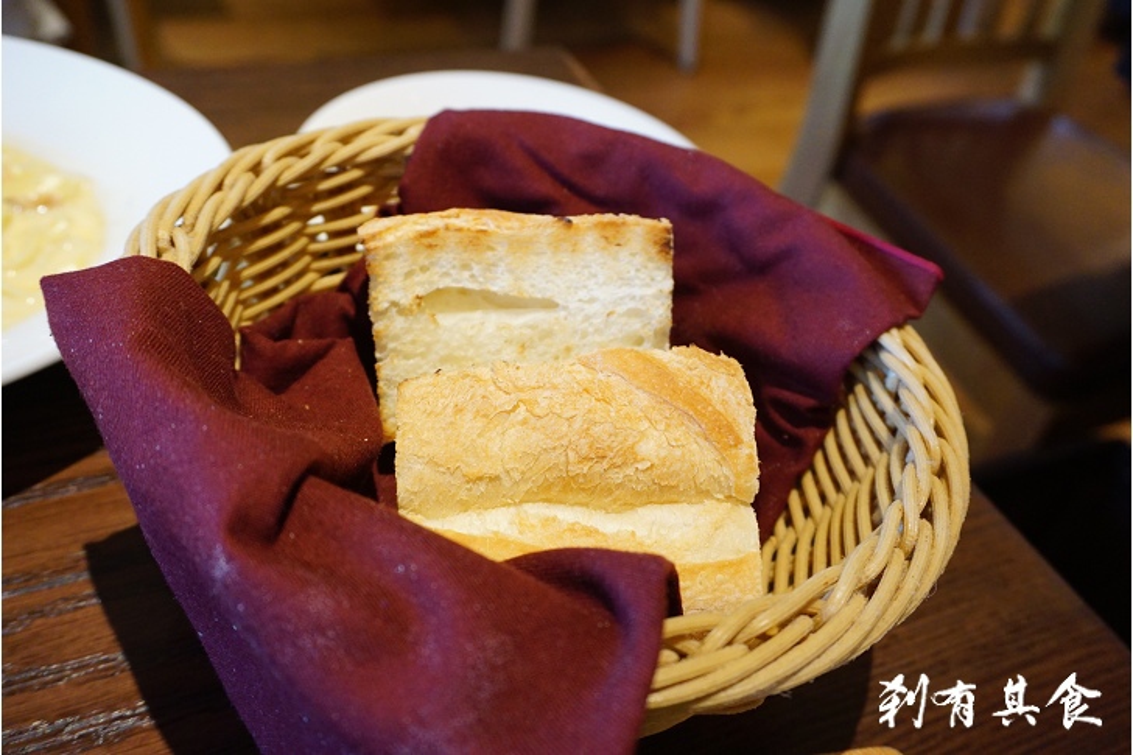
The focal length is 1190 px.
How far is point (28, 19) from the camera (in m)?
0.633
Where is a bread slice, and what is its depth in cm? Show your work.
Location: (592, 463)
Edge pixels: (399, 435), (757, 484)
Size in the image = √((757 − 399)² + (484 − 435)²) = 361 px
Real size ≈ 9.4 cm
Depth = focal length × real size / size in the image = 1190 × 9.4 / 361 = 31.0 cm
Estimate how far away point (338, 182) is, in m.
0.367
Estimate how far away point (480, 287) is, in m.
0.347
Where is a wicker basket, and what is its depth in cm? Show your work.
Location: (824, 523)
Edge pixels: (195, 181), (923, 592)
Size in the image = √((923 − 195)² + (592 − 181)²) = 836 px
Real size ≈ 22.9 cm
Depth = focal length × real size / size in the image = 1190 × 22.9 / 836 = 32.6 cm
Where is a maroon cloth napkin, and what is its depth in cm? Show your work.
Location: (718, 260)
Edge pixels: (438, 115), (858, 354)
Size in the image = √((858 − 438)² + (354 − 115)²) = 483 px
Real size ≈ 15.0 cm
Depth = focal length × real size / size in the image = 1190 × 15.0 / 483 = 37.0 cm
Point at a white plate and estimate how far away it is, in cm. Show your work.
Location: (484, 98)
Edge pixels: (319, 108), (690, 142)
Size in the image = √((690 − 319)² + (142 − 108)²) = 373 px
Real size ≈ 15.3 cm
Depth = focal length × real size / size in the image = 1190 × 15.3 / 373 = 48.8 cm
